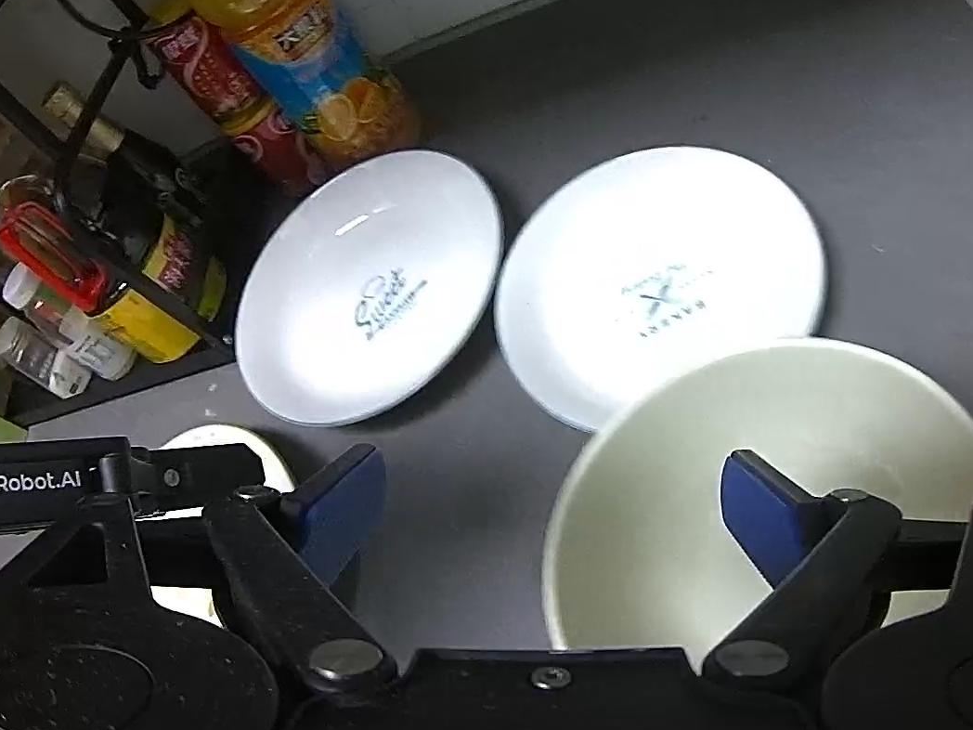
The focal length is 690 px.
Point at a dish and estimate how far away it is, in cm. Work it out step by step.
Position in the image: (663, 263)
Edge pixels: (500, 341), (802, 204)
Apparent span = √((802 - 500)² + (341 - 204)²) = 332 px
True span ≈ 17.2 cm
Depth = focal length · true span / apparent span = 690 · 17.2 / 332 = 35.7 cm
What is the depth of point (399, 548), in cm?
34.8
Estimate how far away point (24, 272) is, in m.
0.421
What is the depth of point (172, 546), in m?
0.078
